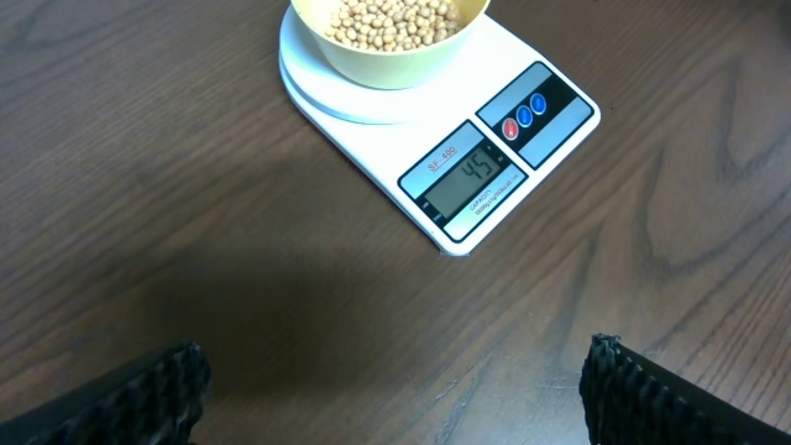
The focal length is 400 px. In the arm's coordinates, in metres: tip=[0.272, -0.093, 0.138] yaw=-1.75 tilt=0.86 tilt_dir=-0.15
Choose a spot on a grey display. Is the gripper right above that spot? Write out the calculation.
Grey display: at (467, 177)
Where the gripper would land: (403, 381)
Offset right in the picture ~ 0.039 m
Offset up in the picture ~ 0.119 m
Picture right, in the arm's axes = (cos(yaw), sin(yaw)) = (cos(-1.75), sin(-1.75)) = (-0.178, -0.984)
Picture up, in the arm's axes = (-sin(yaw), cos(yaw)) = (0.984, -0.178)
Move = offset right * picture right + offset up * picture up = 0.039 * (-0.178, -0.984) + 0.119 * (0.984, -0.178) = (0.110, -0.060) m
Goal = tip + move = (0.272, -0.093) + (0.110, -0.060) = (0.382, -0.153) m
Length of the move = sqrt(0.110**2 + (-0.060)**2) = 0.125 m
Lined up (within 0.02 m)? 0.125 >= 0.02, so no
